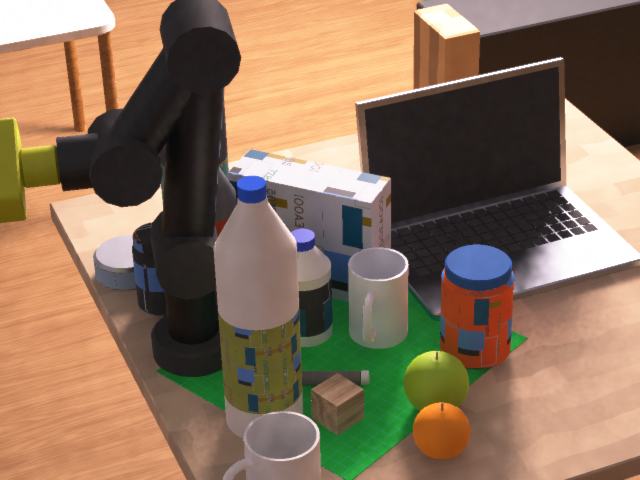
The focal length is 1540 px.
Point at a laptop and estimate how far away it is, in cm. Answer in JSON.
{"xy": [486, 181], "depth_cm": 208.7}
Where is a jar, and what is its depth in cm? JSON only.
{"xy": [477, 306], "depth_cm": 176.2}
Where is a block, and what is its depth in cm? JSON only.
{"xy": [337, 404], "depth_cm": 170.5}
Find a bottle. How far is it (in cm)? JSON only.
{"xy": [258, 310], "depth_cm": 162.0}
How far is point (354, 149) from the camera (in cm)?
226.4
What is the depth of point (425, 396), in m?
1.71
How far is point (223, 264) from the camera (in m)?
1.60
